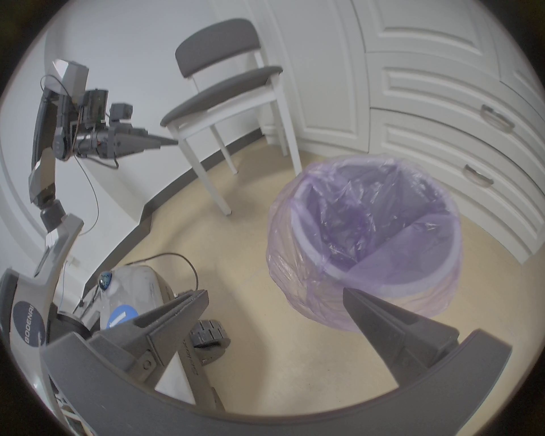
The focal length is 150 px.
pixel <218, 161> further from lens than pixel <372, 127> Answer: yes
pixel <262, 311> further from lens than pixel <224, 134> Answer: no
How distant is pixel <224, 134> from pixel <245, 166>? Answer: ~42.0 cm
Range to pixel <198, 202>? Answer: That's 80.8 cm.
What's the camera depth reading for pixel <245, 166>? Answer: Maybe 91.8 cm.
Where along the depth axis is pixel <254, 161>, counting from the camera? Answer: Approximately 92.7 cm.
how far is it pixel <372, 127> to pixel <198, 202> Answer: Best guess: 91.2 cm.
